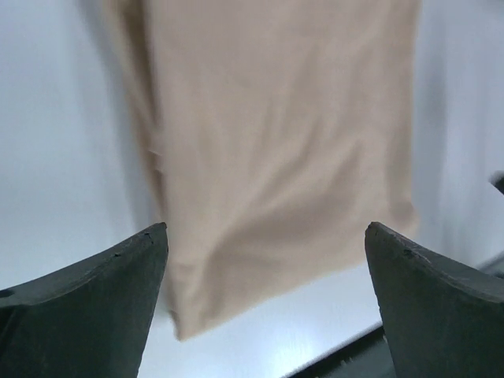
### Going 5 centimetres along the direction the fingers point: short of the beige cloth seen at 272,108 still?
yes

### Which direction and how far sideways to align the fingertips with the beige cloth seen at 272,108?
My estimate is 0.4 centimetres right.

